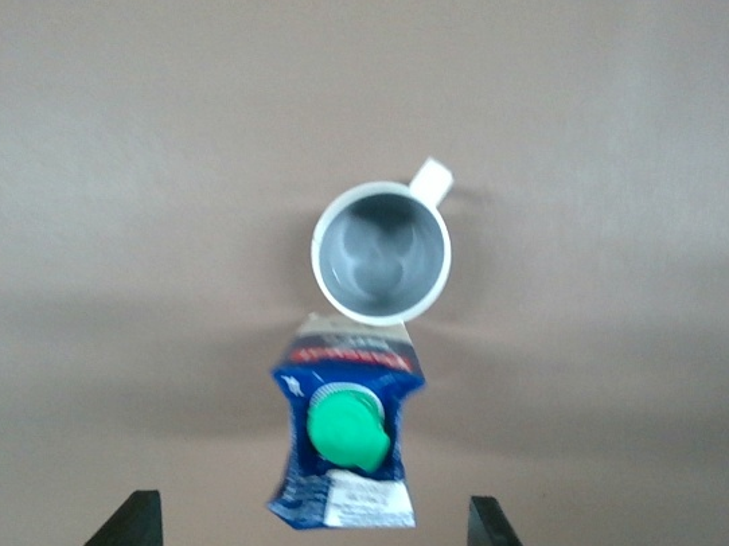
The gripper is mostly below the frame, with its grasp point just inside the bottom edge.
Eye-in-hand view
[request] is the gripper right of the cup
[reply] No
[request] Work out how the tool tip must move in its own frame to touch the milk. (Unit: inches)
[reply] 0.4 right, then 0.2 up, then 2.9 forward
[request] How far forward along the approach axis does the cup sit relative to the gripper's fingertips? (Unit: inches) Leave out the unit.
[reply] 9.8
